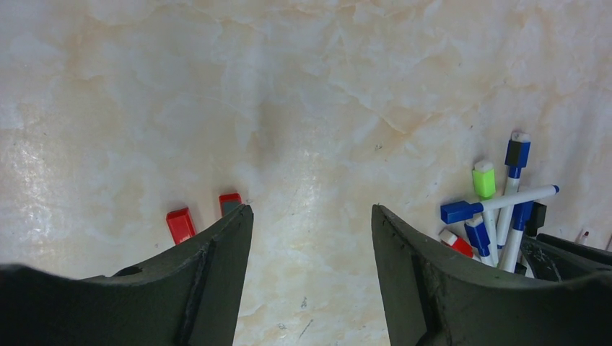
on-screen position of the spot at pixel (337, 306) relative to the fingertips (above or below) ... Below.
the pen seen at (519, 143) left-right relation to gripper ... Right.
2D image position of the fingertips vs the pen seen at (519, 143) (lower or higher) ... Lower.
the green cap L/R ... Right.
